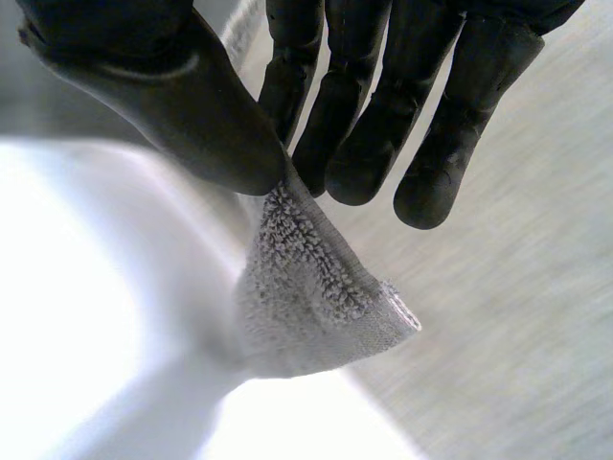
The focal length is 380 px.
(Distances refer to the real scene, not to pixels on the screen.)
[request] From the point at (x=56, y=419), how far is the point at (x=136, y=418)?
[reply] 65 mm
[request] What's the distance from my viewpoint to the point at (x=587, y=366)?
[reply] 494 mm
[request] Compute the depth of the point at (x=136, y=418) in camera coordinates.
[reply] 336 mm
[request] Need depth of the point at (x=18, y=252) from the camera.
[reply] 369 mm
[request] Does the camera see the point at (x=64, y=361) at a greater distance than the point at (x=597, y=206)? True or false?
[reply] false
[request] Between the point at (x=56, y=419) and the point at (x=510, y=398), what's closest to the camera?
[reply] the point at (x=56, y=419)
